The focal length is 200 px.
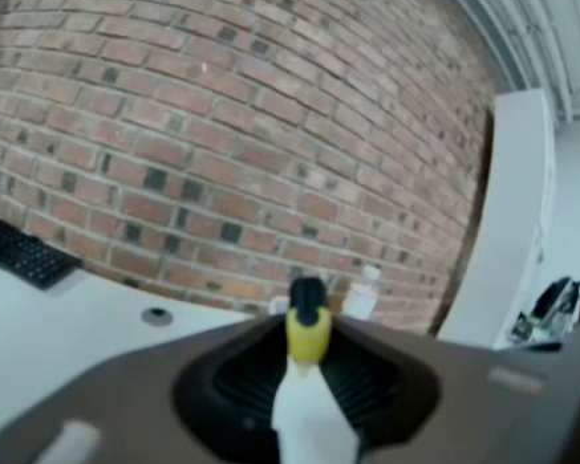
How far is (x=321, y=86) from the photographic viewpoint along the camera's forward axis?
0.396 metres

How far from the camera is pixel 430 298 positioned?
72.2 cm

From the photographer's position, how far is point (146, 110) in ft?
0.988

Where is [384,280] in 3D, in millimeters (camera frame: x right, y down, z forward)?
(295, 157, 590)

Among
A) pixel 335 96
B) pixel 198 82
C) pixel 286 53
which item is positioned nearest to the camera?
pixel 198 82

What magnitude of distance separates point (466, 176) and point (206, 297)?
1032 millimetres

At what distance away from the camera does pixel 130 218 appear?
338 mm

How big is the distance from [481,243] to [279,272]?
83.6 cm

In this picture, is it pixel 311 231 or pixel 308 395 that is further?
pixel 311 231

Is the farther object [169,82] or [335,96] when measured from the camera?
[335,96]

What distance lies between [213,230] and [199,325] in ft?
0.611

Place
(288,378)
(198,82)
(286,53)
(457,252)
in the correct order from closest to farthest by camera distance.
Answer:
(288,378) < (198,82) < (286,53) < (457,252)

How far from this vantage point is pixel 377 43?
16.08 inches

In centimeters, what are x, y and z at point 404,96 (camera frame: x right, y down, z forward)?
(34.5, -40.9, 47.4)

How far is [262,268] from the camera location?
44.9 centimetres

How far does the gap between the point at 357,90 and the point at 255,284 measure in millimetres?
545

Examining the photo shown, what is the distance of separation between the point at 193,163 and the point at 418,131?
25.41 inches

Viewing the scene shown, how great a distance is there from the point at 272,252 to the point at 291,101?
340 mm

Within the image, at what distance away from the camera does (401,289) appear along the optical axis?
24.90 inches

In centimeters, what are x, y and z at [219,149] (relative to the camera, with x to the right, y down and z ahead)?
(-14.1, -16.3, 36.5)

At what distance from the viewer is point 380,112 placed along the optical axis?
0.459 m

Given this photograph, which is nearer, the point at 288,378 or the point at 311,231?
the point at 288,378

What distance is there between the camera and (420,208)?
581 millimetres
